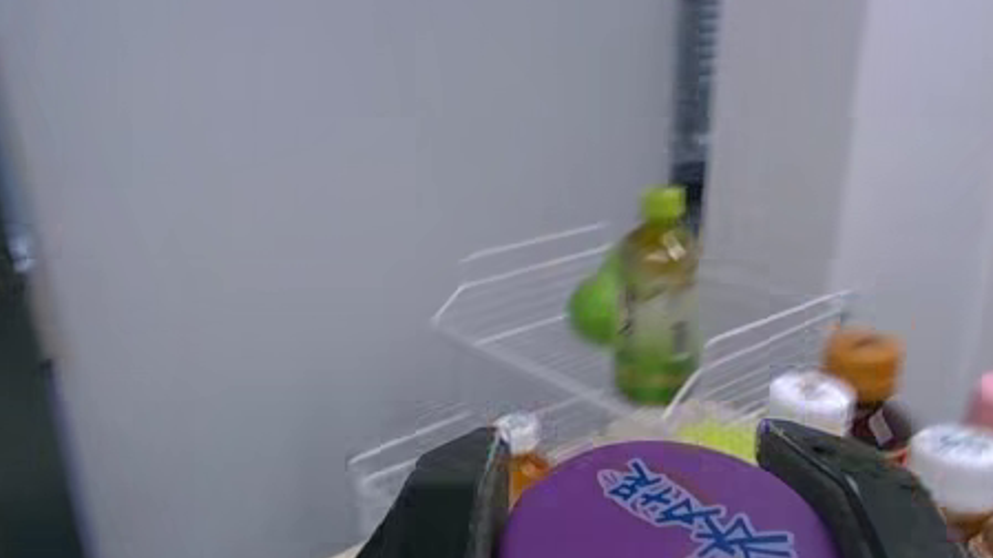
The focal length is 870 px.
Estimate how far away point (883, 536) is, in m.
0.07
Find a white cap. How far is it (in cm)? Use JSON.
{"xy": [814, 399], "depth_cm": 31.1}
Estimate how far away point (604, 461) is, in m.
0.09
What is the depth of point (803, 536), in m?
0.08
